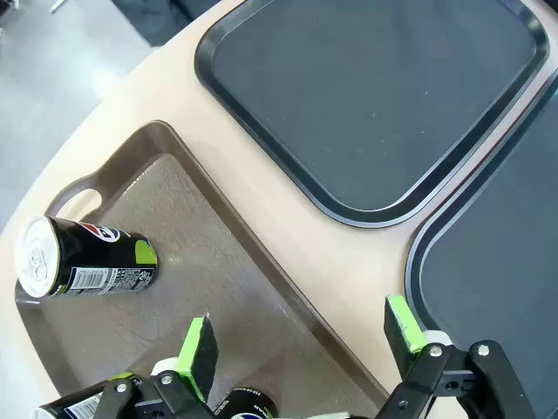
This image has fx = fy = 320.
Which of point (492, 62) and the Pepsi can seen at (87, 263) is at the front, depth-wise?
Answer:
Pepsi can seen at (87, 263)
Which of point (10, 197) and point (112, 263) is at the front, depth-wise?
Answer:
point (112, 263)
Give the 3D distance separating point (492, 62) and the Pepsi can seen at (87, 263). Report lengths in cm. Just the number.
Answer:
37.8
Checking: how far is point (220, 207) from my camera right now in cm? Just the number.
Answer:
25.7
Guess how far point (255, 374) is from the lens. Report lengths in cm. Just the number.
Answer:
23.5
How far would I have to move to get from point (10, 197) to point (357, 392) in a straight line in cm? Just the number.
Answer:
176.1
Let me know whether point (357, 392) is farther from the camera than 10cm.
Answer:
yes
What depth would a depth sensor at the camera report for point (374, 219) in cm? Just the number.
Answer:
23.5
